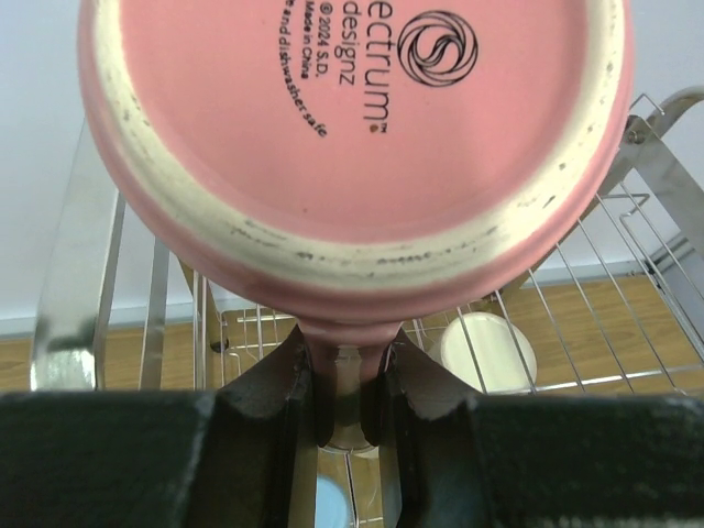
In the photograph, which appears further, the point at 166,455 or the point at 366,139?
the point at 366,139

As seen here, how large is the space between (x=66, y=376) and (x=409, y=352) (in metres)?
0.12

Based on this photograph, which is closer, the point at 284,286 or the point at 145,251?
the point at 284,286

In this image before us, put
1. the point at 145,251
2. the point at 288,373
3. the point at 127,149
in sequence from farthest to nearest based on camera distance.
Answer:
the point at 145,251 → the point at 288,373 → the point at 127,149

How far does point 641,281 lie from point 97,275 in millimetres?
840

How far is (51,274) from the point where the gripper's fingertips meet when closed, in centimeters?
11.0

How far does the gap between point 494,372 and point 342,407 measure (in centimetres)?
36.7

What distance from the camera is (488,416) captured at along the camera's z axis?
0.03 meters

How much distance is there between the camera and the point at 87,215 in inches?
6.62

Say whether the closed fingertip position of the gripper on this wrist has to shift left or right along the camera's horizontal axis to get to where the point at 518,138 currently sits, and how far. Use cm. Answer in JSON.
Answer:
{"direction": "right", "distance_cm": 2.7}

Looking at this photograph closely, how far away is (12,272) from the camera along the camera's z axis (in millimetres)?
465

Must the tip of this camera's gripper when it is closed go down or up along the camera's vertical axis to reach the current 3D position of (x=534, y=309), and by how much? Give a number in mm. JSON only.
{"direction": "down", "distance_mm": 49}

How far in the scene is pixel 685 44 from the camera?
38.8 centimetres

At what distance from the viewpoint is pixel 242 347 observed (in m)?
0.57

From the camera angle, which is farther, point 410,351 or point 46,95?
point 46,95

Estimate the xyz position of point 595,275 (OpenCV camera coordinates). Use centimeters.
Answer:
(41.4, 1.4, 73.7)

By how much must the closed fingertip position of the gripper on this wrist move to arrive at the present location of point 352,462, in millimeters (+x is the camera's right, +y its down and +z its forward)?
(-2, 217, 364)

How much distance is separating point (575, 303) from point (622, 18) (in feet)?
2.31

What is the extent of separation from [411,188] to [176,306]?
59.4 cm

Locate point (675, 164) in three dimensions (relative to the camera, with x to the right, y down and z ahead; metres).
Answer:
(0.246, -0.079, 0.327)

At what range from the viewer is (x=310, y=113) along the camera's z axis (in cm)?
6.7

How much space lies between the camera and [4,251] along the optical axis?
438mm

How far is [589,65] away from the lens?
68 millimetres

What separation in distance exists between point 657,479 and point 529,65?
0.201ft

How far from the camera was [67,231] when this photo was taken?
0.535 ft

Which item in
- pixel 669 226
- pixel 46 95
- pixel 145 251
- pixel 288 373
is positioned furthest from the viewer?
pixel 669 226

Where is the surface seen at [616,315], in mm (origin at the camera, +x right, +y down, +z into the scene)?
(425, 78, 695)
